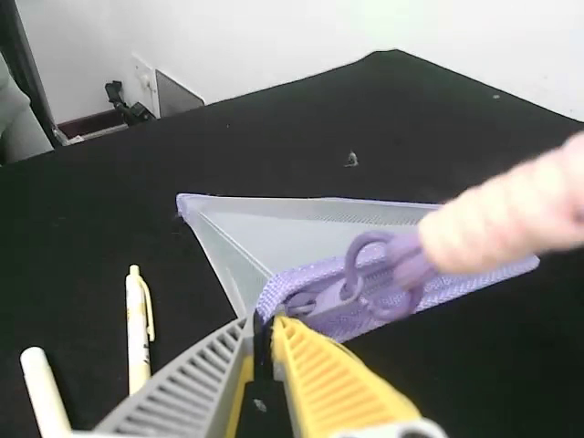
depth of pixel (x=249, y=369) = 0.11 m.
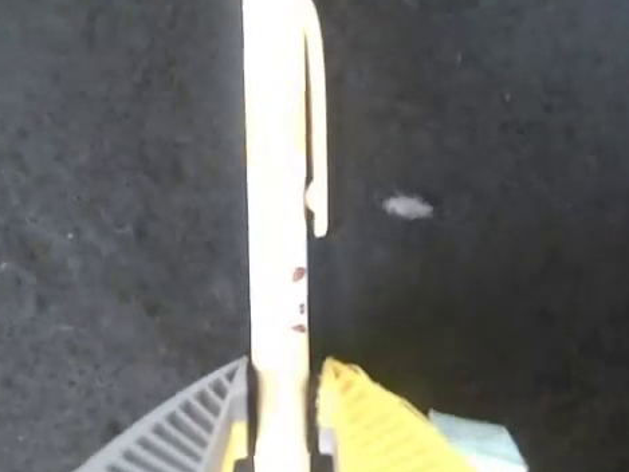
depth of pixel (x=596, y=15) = 0.11 m.
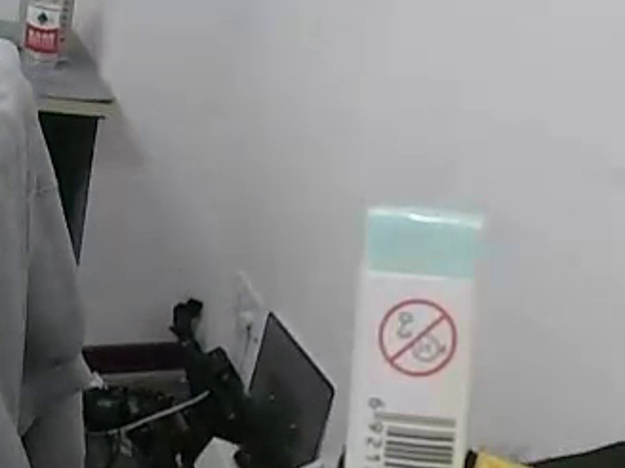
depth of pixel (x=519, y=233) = 0.92 m.
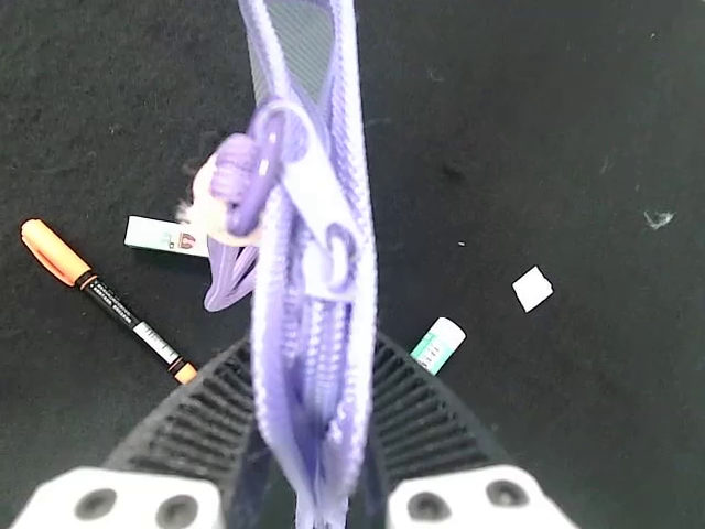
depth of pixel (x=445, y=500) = 0.08 m.
